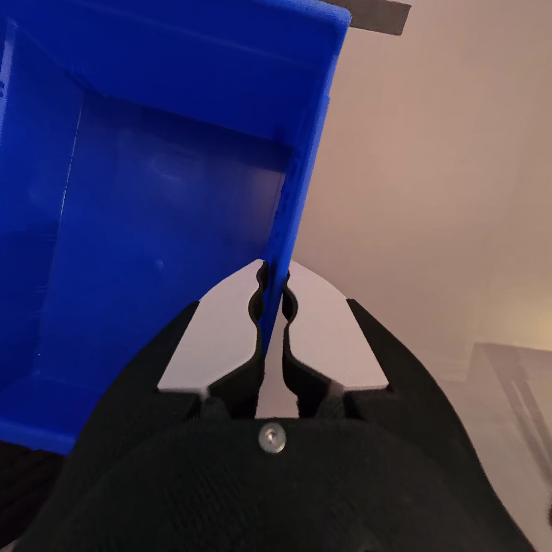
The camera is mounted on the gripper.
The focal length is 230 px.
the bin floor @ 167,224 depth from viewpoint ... 20.3 cm
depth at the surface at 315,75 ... 12.6 cm
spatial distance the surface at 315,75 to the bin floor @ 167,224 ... 15.3 cm
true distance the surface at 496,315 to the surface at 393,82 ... 24.9 cm
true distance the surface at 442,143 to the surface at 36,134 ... 32.3 cm
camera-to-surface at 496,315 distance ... 24.3 cm
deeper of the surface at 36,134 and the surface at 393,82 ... the surface at 393,82
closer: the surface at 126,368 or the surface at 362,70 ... the surface at 126,368
